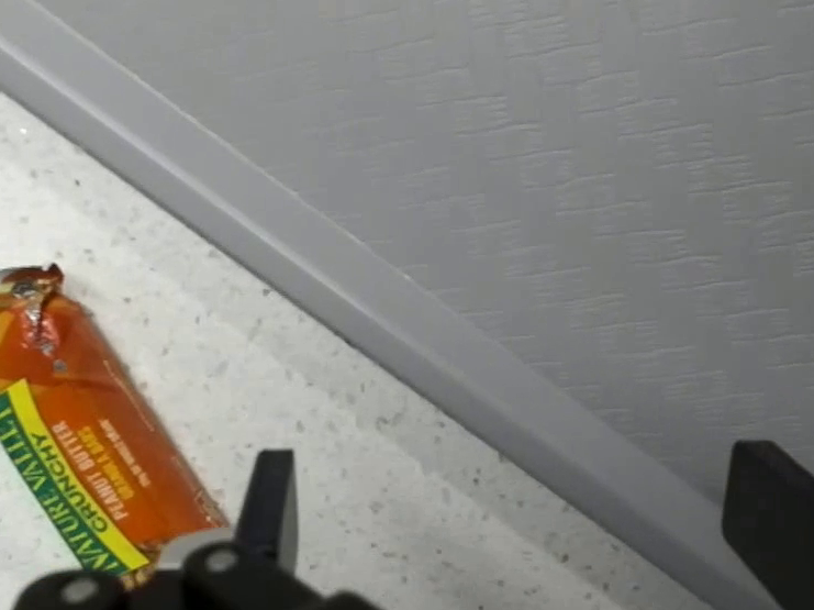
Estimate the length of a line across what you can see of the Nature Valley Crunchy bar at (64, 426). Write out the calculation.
Physical size ≈ 4.3 cm
Edge pixels: (12, 461), (131, 382)
Size in pixels = √((131 - 12)² + (461 - 382)²) = 143 px
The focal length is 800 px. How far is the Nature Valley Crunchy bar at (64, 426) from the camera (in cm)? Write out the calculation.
Distance from the camera = focal length · physical size / size in pixels = 800 · 4.3 / 143 = 24.1 cm
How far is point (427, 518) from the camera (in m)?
0.25
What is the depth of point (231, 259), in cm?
23.7
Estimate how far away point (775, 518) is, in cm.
14.1
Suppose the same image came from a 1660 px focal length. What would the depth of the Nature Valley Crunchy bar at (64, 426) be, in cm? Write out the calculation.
Distance from the camera = focal length · physical size / size in pixels = 1660 · 4.3 / 143 = 49.9 cm
